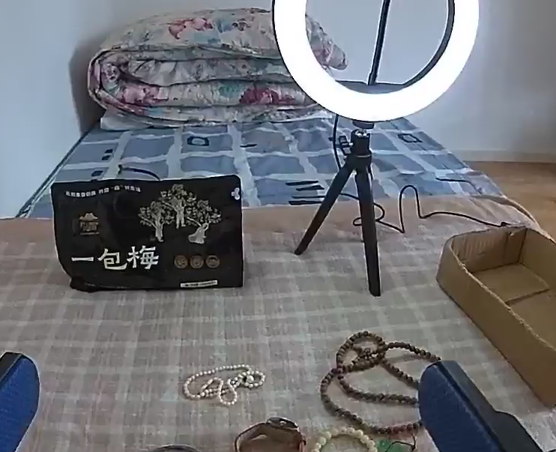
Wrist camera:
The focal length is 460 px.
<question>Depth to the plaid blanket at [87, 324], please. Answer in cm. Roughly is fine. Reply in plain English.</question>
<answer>Roughly 50 cm.</answer>
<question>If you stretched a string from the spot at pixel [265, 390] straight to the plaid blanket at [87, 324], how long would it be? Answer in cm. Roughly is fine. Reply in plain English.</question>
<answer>That's roughly 23 cm.</answer>
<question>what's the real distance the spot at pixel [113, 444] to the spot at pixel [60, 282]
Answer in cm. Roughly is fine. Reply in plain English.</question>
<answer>Approximately 29 cm.</answer>
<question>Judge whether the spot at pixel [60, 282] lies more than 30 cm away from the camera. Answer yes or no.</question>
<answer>yes</answer>
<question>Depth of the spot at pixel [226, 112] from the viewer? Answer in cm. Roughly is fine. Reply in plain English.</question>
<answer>I'd estimate 131 cm.</answer>
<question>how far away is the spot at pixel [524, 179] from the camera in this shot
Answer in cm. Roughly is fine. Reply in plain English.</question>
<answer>I'd estimate 186 cm.</answer>
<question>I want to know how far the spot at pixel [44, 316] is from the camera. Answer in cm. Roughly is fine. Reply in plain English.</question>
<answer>Somewhere near 50 cm.</answer>
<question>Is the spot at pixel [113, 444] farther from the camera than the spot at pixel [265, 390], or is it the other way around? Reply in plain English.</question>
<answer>The spot at pixel [265, 390] is farther.</answer>
